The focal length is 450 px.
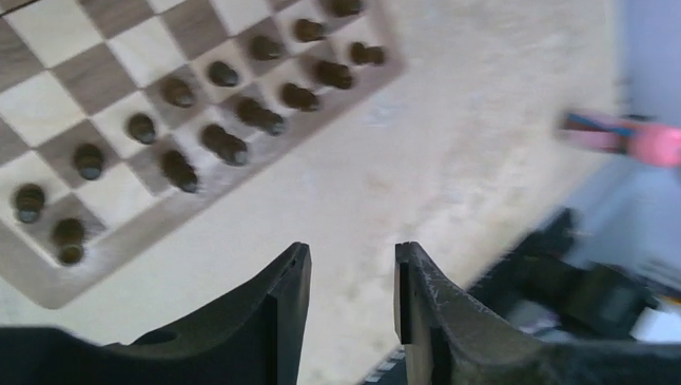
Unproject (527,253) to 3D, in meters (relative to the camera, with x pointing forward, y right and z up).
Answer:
(0.547, 0.233, -0.076)

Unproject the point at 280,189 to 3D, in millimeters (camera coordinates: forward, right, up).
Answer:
(359, -45, 3)

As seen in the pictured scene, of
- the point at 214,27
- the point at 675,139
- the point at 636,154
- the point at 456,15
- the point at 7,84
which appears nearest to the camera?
the point at 7,84

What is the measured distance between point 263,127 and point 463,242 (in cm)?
29.8

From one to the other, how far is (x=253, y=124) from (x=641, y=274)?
772 mm

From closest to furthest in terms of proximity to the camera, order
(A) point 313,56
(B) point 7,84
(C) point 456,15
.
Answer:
(B) point 7,84 < (A) point 313,56 < (C) point 456,15

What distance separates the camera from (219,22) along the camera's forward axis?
273 millimetres

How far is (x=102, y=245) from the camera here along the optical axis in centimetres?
28.3

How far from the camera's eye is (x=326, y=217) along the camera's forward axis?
1.276ft

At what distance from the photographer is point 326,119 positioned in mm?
331

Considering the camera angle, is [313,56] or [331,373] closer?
[313,56]

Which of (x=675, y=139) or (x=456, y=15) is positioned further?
(x=675, y=139)

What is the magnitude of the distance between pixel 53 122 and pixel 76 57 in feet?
0.120

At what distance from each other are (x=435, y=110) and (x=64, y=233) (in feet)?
0.981

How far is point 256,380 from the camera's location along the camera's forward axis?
0.262 feet

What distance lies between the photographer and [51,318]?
307mm

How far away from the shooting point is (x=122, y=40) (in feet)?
0.828

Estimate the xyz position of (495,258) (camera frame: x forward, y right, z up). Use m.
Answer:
(0.532, 0.187, -0.080)

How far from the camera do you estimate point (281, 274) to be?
0.111 m

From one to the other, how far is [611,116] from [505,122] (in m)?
0.126

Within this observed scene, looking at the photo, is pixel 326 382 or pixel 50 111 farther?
pixel 326 382

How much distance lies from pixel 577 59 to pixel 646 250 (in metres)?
0.443

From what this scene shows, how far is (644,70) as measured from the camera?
0.573 metres
